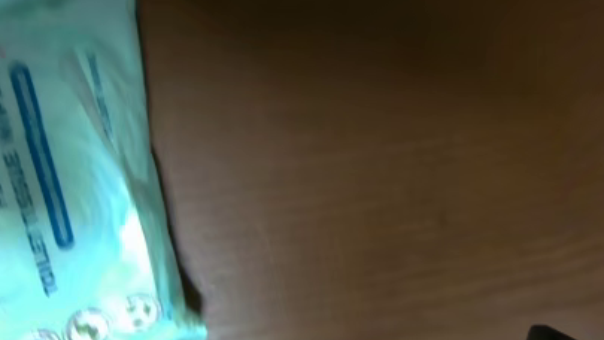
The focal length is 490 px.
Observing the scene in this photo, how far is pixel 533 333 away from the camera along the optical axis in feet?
0.308

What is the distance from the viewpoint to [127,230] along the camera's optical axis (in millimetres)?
134

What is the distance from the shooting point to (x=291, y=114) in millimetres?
170

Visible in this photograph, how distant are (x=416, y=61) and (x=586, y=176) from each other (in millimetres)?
100

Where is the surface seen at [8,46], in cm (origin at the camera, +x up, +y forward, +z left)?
(3.0, 11.2, 7.0)

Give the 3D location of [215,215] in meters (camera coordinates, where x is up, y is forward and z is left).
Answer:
(-0.016, 0.169, 0.031)

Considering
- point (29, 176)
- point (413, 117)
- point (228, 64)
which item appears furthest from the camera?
point (413, 117)

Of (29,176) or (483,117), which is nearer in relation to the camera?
(29,176)

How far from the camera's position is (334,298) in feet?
0.632

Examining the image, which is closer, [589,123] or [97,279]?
[97,279]

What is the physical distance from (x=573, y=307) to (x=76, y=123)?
9.17 inches

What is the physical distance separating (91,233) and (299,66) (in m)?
0.087

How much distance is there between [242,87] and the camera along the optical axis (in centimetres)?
16.3

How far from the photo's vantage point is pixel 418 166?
191 millimetres

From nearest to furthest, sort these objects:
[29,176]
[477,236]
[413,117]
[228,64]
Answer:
1. [29,176]
2. [228,64]
3. [413,117]
4. [477,236]

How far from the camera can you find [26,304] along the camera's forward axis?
0.122 m

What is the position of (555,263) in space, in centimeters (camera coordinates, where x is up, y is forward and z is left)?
(-4.3, 22.5, -11.4)

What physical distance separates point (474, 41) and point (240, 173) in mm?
99

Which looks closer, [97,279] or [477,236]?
[97,279]

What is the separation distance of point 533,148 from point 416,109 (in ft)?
0.190

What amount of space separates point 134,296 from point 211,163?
0.051 m

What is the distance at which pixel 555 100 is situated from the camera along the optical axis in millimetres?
205

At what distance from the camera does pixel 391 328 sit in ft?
0.672
